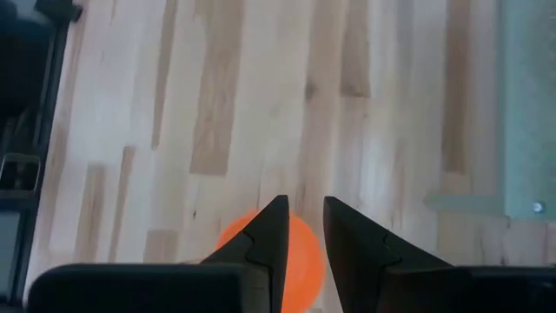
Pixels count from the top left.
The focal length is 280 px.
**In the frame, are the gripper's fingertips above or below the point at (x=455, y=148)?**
below

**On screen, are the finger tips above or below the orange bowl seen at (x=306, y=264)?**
above

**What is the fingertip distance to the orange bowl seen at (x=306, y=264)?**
approximately 24.9 cm

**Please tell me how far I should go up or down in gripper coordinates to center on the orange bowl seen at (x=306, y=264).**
down by 17.7 cm

